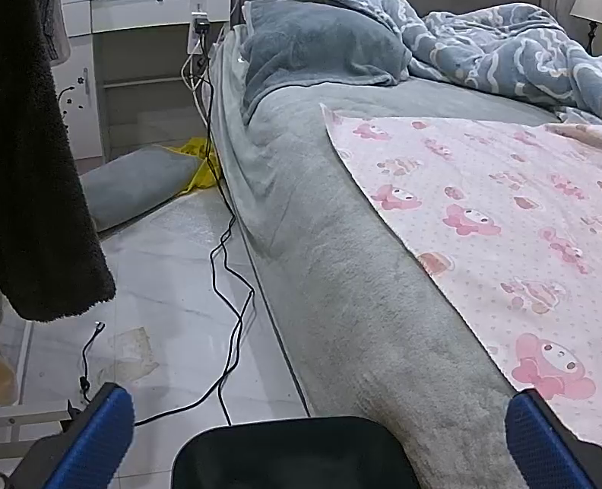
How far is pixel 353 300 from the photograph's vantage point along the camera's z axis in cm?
48.0

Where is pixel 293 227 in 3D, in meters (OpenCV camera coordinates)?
(-0.011, -0.025, 0.697)

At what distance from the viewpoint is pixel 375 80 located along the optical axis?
998 millimetres

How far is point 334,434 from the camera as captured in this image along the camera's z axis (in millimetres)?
419

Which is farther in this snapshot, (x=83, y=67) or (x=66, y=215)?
(x=83, y=67)

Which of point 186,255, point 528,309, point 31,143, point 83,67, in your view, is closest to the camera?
point 528,309

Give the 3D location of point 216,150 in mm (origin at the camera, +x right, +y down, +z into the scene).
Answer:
(-259, -286, 1395)

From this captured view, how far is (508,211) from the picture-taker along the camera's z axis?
47.3cm

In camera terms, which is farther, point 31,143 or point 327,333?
point 327,333

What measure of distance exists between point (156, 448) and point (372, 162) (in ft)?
1.841

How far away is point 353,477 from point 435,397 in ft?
0.581

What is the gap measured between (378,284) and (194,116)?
1.536 metres

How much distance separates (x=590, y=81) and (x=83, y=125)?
1517 millimetres

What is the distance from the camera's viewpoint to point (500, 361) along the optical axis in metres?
0.303

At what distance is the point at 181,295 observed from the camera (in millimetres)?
1042

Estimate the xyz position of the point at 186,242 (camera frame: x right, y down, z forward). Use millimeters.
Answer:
(-309, -7, 1239)

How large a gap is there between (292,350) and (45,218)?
1.353 ft

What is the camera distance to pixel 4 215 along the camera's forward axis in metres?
0.471

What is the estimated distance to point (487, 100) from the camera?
0.993 meters

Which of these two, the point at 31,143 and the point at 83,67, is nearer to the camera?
the point at 31,143

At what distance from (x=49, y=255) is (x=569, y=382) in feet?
1.806

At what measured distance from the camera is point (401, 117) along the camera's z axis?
761 millimetres

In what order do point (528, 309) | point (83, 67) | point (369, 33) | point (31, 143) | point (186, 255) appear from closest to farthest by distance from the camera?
point (528, 309) → point (31, 143) → point (369, 33) → point (186, 255) → point (83, 67)
